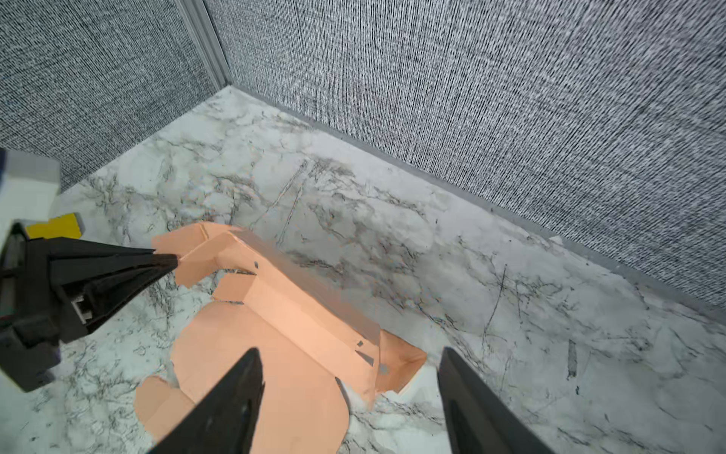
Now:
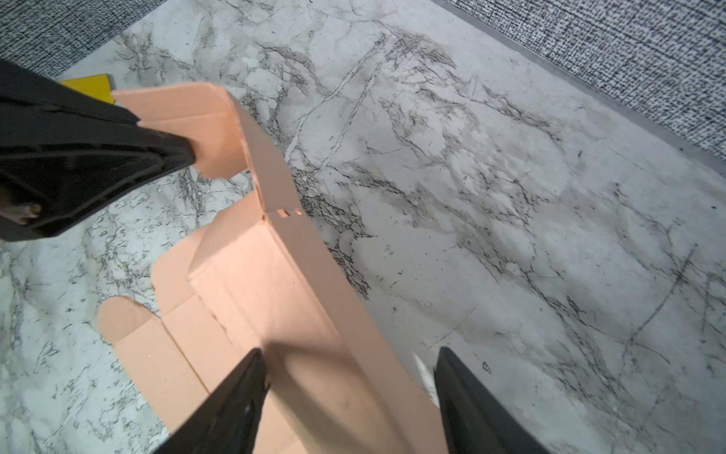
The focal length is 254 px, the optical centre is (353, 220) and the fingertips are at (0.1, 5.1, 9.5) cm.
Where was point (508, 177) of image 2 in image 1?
[398, 243]
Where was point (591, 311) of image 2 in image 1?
[460, 320]
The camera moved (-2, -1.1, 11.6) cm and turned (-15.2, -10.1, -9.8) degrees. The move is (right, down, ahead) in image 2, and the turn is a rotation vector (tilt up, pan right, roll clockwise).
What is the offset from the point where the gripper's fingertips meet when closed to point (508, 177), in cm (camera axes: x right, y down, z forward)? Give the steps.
Same point in image 1: (398, 243)
Lens distortion: small
Corrected for the turn = (398, 243) rotated by (15.2, 10.1, 9.8) degrees = (448, 187)
Parallax in x = 448 - 508 = -60 px
Pixels from centre = 448 - 353 = 95 px
Depth = (focal length * move right - pixels from centre * move ahead) / parallax = (254 * (-2) - 95 * 11.6) / (-60) = (-508 - 1102) / (-60) = -1610 / (-60) = 26.8 cm
Right of the camera: about 16.4 cm
Down from the camera: about -4.2 cm
Offset = (right, down, depth) - fingertips = (16.4, -4.2, 26.8) - (0.1, 5.1, 9.5) = (16.3, -9.3, 17.3) cm
If I closed now, would that point be between the fingertips? no
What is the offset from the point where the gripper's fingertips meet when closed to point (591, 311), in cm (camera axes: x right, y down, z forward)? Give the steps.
Same point in image 1: (460, 320)
Lens distortion: small
Corrected for the turn = (460, 320) rotated by (15.2, 10.1, 9.8) degrees = (493, 274)
Parallax in x = 493 - 591 = -98 px
Pixels from centre = 493 - 353 = 140 px
Depth = (focal length * move right - pixels from centre * move ahead) / parallax = (254 * (-2) - 140 * 11.6) / (-98) = (-508 - 1624) / (-98) = -2132 / (-98) = 21.8 cm
Right of the camera: about 20.4 cm
Down from the camera: about 7.3 cm
Offset = (right, down, depth) - fingertips = (20.4, 7.3, 21.8) - (0.1, 5.1, 9.5) = (20.3, 2.2, 12.3) cm
If I closed now, would that point be between the fingertips? no
